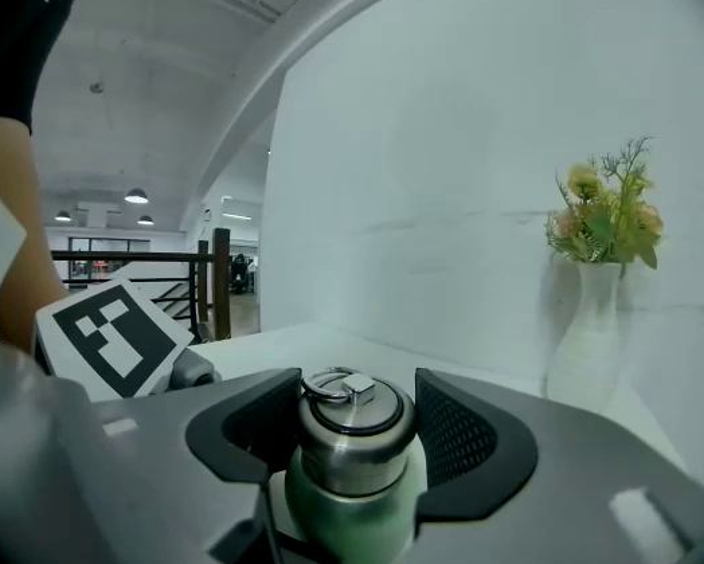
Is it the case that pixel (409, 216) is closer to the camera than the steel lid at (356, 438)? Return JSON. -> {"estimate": false}
